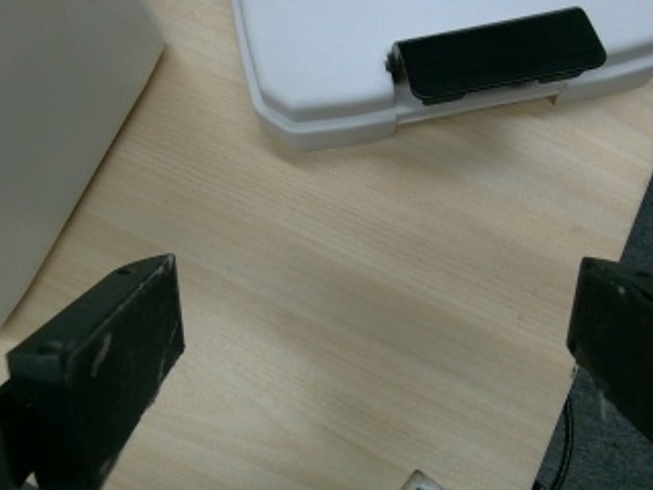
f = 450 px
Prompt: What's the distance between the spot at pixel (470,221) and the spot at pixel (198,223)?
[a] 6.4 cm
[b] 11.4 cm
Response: [b] 11.4 cm

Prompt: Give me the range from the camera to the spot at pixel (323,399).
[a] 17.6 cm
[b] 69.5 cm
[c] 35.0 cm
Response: [a] 17.6 cm

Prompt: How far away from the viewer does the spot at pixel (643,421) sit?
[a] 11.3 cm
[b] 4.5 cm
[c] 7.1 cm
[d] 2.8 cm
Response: [c] 7.1 cm

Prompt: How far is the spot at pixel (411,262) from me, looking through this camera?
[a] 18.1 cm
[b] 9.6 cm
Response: [a] 18.1 cm

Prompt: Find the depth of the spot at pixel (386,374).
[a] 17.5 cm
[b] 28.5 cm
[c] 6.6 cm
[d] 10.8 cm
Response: [a] 17.5 cm

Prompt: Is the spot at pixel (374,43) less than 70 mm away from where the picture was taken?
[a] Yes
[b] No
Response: [b] No

